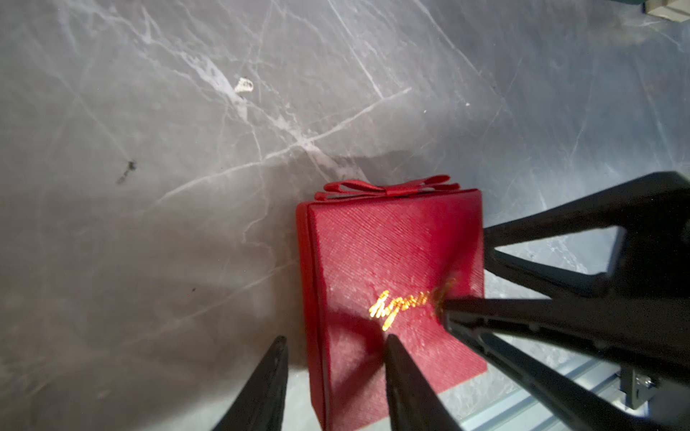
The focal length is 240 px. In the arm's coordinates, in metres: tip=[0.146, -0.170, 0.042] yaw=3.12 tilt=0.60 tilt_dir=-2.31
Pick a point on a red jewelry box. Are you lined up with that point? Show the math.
Red jewelry box: pixel (392, 260)
Where the gripper would land if lowered straight down: (338, 347)
Error right in the image ~ 0.020 m
Error up in the image ~ 0.031 m
Image right, in the arm's axes = (cos(yaw), sin(yaw)) = (cos(3.12), sin(3.12)) = (-1.000, 0.022)
Image up, in the arm's axes = (-sin(yaw), cos(yaw)) = (-0.022, -1.000)
Move = error right * image right + error up * image up = 0.020 * (-1.000, 0.022) + 0.031 * (-0.022, -1.000) = (-0.021, -0.031) m
Goal = tip + move = (0.146, -0.170) + (-0.021, -0.031) = (0.125, -0.201) m
Length of the move = sqrt((-0.021)**2 + (-0.031)**2) = 0.037 m
Lined up (within 0.02 m)? 0.037 >= 0.02, so no
